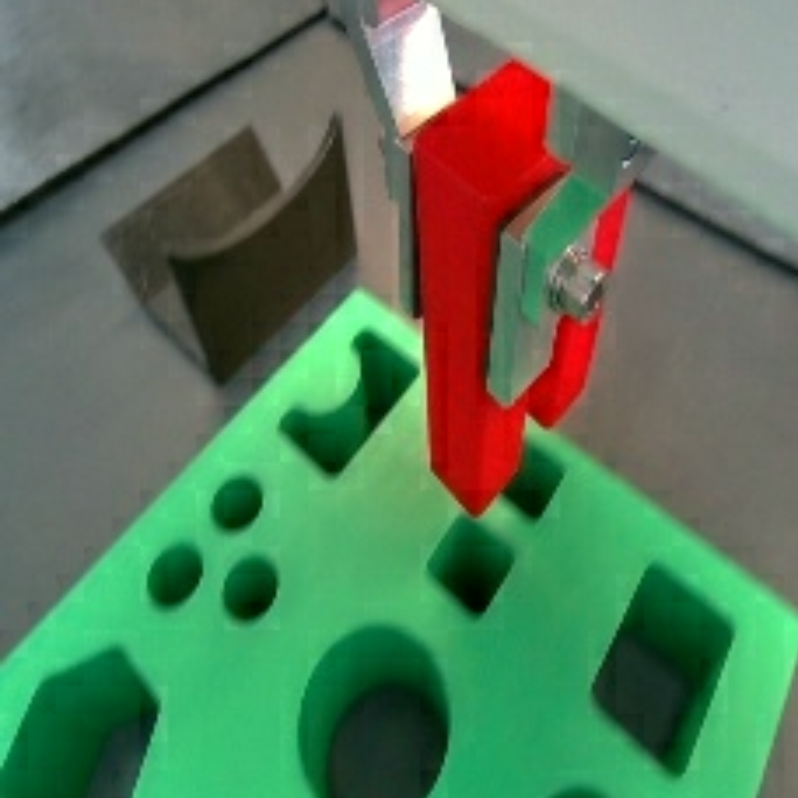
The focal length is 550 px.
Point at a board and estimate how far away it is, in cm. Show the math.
Pixel: (211, 691)
Edge pixels: (75, 586), (757, 586)
Span in the image = 757 - 75 = 682 px
True span ≈ 26.5 cm
Distance = focal length * true span / span in the image = 550 * 26.5 / 682 = 21.4 cm
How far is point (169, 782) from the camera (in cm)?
18.1
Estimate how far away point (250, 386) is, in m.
0.328
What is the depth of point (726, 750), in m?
0.181
